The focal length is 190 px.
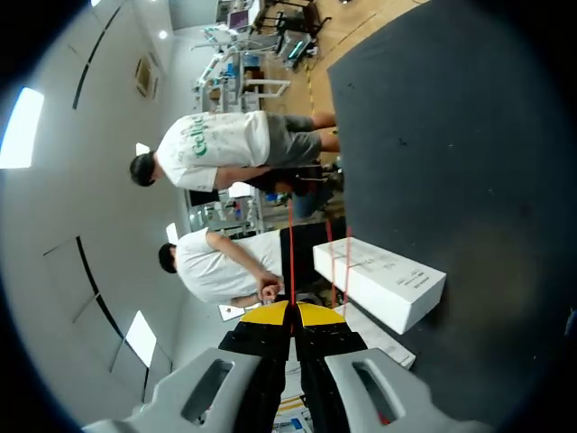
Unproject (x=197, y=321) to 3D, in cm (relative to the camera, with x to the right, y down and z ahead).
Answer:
(-197.4, 208.1, 316.1)

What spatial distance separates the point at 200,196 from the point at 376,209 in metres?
1.973

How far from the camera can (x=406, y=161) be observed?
0.277 meters

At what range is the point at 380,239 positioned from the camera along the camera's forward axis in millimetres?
376

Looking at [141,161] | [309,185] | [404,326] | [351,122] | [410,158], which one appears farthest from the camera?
[309,185]

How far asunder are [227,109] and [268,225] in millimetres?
3252

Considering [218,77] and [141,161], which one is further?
[218,77]

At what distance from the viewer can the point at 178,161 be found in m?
0.785

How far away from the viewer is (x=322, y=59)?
145.6 cm

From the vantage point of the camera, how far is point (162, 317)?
8.045 feet

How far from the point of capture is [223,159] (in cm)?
86.3

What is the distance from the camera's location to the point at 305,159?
1114 mm

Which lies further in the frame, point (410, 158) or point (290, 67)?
point (290, 67)

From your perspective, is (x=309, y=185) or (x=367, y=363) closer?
(x=367, y=363)

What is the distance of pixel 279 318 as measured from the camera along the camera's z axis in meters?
0.080

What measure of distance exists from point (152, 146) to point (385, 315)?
14.514 feet

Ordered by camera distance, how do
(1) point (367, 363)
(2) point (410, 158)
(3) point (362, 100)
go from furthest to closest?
(3) point (362, 100), (2) point (410, 158), (1) point (367, 363)

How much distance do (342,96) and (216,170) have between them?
0.700 meters

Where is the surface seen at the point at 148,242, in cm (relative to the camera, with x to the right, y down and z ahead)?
(-259.9, 38.5, 266.0)

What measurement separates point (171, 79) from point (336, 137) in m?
4.526

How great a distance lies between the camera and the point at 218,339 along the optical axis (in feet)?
8.883

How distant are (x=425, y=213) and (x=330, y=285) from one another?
7.179 ft

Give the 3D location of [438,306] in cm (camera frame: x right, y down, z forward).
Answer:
(25.7, 15.1, 23.8)
